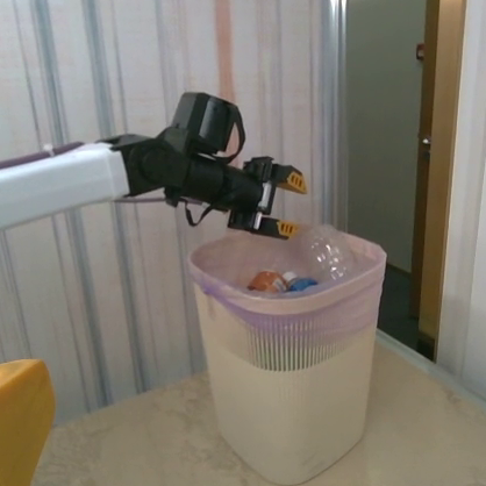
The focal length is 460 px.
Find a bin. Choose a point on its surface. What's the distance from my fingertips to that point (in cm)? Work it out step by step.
Where the fingertips would meet: pixel (272, 382), depth: about 9.4 cm
Bin: pixel (290, 405), depth: about 58.3 cm
Ahead = object depth - fingertip depth = 58.3 - 9.4 = 48.9 cm
Right of the fingertips: about 2.6 cm
Down from the fingertips: about 20.6 cm
Straight-line distance = sqrt(ahead^2 + right^2 + down^2) = sqrt(48.9^2 + 2.6^2 + 20.6^2) = 53.1 cm
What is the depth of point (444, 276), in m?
0.916
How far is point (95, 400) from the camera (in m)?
0.866
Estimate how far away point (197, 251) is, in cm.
67.5
